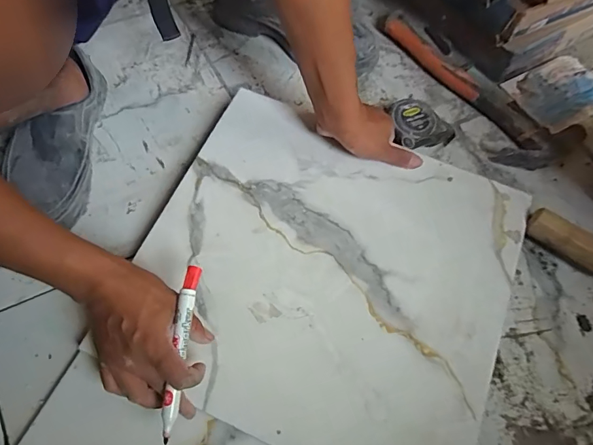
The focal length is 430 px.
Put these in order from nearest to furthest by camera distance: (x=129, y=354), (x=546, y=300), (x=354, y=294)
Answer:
(x=129, y=354), (x=354, y=294), (x=546, y=300)

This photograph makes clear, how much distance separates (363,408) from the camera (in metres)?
0.43

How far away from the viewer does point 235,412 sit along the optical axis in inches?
16.17

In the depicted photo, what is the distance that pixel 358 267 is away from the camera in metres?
0.50

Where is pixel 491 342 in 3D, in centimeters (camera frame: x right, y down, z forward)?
(20.7, 13.1, 48.9)

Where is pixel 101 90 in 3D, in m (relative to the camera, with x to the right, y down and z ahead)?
(-0.279, -0.187, 0.602)

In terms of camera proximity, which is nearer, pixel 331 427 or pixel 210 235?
pixel 331 427

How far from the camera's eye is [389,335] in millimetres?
470

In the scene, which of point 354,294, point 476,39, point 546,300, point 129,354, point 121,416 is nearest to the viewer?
point 129,354

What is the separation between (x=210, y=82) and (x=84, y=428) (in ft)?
1.62

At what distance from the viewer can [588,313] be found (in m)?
0.55

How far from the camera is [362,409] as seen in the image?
16.94 inches

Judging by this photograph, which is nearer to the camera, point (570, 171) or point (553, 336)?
point (553, 336)

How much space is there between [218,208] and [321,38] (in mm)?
209

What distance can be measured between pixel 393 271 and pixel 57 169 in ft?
1.34

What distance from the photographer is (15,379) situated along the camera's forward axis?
0.41 metres

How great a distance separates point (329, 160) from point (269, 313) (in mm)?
219

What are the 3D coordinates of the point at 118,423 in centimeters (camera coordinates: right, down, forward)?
(-17.9, 20.0, 39.7)

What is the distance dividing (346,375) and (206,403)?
5.74 inches

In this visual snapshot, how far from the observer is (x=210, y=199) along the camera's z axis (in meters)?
0.52

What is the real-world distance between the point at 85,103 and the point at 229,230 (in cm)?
23.5

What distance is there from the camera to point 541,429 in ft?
1.54

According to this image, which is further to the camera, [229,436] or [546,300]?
[546,300]
